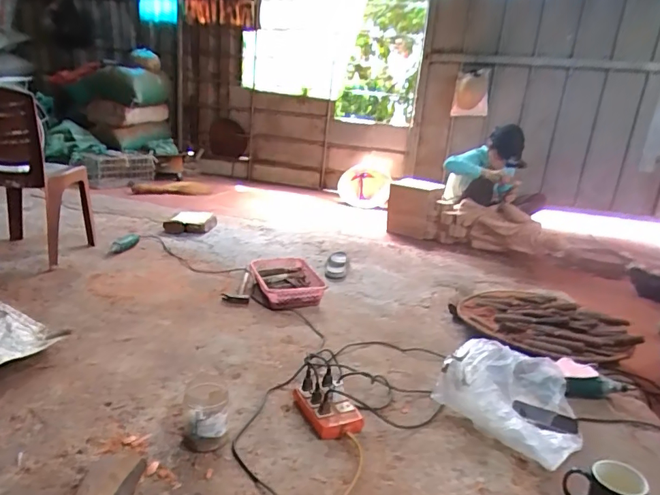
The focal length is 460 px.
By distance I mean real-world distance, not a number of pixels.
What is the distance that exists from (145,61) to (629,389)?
7.273ft

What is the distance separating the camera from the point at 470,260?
91.82 inches

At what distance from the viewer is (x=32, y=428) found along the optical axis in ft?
2.884

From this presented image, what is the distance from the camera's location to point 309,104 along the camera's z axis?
8.329ft

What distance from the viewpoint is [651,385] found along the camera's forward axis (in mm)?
1252

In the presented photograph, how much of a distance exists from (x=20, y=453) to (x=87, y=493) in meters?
0.209

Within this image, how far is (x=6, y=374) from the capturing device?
101.4 cm

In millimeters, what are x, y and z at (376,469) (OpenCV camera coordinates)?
(90, 435, 900)

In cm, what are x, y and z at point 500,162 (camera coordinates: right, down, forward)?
(79.2, -39.5, 218.2)

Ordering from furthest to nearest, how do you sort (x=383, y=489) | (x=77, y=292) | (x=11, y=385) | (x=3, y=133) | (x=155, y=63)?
(x=155, y=63)
(x=77, y=292)
(x=3, y=133)
(x=11, y=385)
(x=383, y=489)

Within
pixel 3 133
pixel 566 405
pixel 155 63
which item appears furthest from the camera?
pixel 155 63

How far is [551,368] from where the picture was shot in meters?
1.107

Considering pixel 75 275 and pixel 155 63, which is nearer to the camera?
pixel 75 275

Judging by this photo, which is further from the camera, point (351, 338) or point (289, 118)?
point (289, 118)

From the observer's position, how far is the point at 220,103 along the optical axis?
2450 millimetres

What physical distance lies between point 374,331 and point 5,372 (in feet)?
3.278

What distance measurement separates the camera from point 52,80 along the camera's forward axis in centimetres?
217.0

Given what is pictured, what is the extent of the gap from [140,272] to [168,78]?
116.2 centimetres

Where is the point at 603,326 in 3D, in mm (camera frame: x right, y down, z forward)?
(803, 234, 1388)

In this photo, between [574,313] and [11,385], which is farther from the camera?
[574,313]

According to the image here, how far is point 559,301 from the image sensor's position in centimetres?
151.5

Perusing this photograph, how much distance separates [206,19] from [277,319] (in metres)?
1.305

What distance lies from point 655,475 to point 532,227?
139.5 cm
